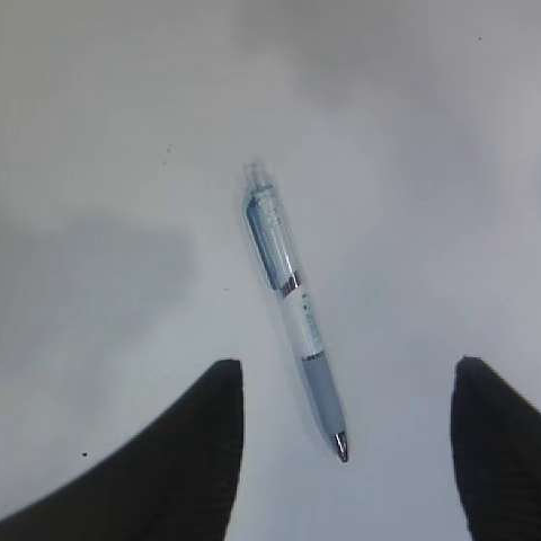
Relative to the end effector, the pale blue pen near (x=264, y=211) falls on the left.
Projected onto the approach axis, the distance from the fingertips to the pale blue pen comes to 0.146 meters.
